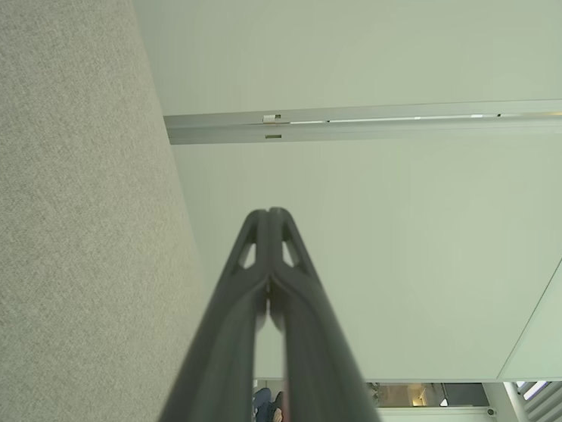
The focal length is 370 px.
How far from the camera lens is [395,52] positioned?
25.83 inches

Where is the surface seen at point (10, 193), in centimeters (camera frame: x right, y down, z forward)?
(-13.7, -0.9, 17.5)

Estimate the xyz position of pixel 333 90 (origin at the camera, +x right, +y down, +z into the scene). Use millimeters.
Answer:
(99, -227, 700)

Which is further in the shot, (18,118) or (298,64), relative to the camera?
(298,64)

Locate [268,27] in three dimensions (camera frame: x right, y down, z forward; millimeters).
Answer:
(-21, -321, 637)

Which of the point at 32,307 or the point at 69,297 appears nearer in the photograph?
the point at 32,307

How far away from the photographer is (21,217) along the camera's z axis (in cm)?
18.3

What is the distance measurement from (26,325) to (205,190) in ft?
2.139

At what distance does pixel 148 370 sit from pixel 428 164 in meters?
0.648

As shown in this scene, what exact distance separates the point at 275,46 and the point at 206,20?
131 millimetres

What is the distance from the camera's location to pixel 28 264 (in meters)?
0.188

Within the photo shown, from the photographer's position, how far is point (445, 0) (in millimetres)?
604

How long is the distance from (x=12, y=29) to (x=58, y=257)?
0.128 meters

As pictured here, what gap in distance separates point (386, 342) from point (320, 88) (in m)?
0.762

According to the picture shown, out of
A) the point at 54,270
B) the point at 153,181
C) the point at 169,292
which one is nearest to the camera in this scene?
the point at 54,270

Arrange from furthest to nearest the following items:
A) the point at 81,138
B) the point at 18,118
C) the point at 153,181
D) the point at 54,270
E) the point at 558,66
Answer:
the point at 558,66 > the point at 153,181 > the point at 81,138 > the point at 54,270 > the point at 18,118

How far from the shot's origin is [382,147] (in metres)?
0.754

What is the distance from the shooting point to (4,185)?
170 mm

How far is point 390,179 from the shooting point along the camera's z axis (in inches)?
31.33

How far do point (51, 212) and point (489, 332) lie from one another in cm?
116.4

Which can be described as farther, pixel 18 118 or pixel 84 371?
pixel 84 371

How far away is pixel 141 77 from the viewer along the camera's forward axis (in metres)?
0.352

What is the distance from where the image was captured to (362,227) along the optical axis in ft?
2.846
